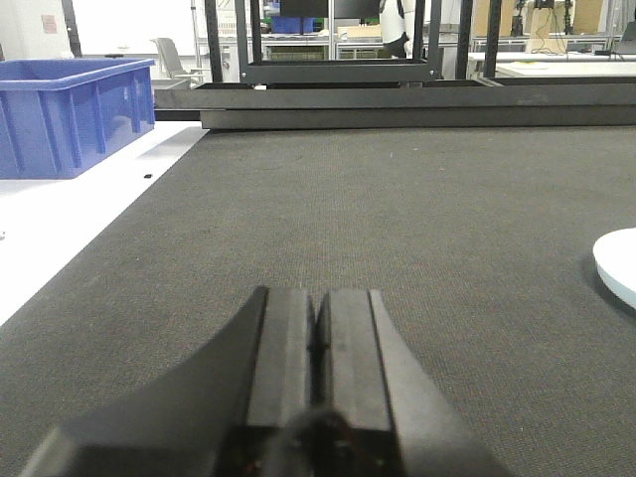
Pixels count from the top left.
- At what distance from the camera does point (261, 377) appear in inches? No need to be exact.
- 3 inches
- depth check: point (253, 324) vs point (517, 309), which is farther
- Point (517, 309)
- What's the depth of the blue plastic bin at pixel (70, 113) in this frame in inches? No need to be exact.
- 32 inches
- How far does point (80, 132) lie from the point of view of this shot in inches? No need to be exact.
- 34 inches
